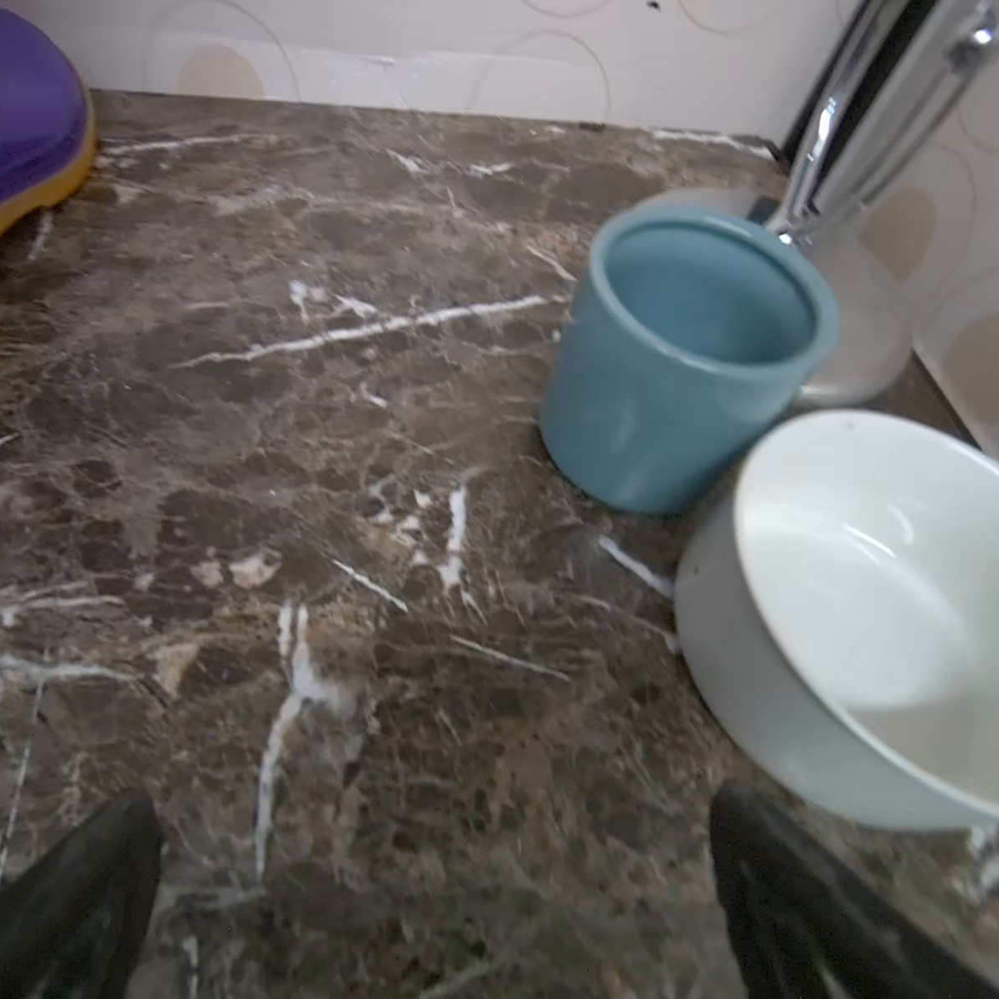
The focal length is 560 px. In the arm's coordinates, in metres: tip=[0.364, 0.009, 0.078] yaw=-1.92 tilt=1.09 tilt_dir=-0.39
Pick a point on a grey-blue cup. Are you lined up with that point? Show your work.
Grey-blue cup: at (703, 327)
Spot straight below the gripper: (413, 856)
Gap right in the image ≈ 0.101 m
Gap up in the image ≈ 0.155 m
Image right, in the arm's axes = (cos(yaw), sin(yaw)) = (cos(-1.92), sin(-1.92)) = (-0.342, -0.940)
Image up, in the arm's axes = (-sin(yaw), cos(yaw)) = (0.940, -0.342)
Move = gap right × image right + gap up × image up = 0.101 × (-0.342, -0.940) + 0.155 × (0.940, -0.342) = (0.111, -0.148) m
Target = tip + move = (0.364, 0.009) + (0.111, -0.148) = (0.475, -0.139) m
Distance to move = √(0.111² + (-0.148)²) = 0.185 m
Lined up (within 0.02 m)? 0.185 ≥ 0.02, so no
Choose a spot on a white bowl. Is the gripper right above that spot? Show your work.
White bowl: at (926, 657)
Spot straight below the gripper: (413, 856)
Gap right in the image ≈ 0.166 m
Gap up in the image ≈ 0.054 m
Image right, in the arm's axes = (cos(yaw), sin(yaw)) = (cos(-1.92), sin(-1.92)) = (-0.342, -0.940)
Image up, in the arm's axes = (-sin(yaw), cos(yaw)) = (0.940, -0.342)
Move = gap right × image right + gap up × image up = 0.166 × (-0.342, -0.940) + 0.054 × (0.940, -0.342) = (-0.006, -0.175) m
Target = tip + move = (0.364, 0.009) + (-0.006, -0.175) = (0.358, -0.166) m
Distance to move = √((-0.006)² + (-0.175)²) = 0.175 m
Lined up (within 0.02 m)? 0.175 ≥ 0.02, so no
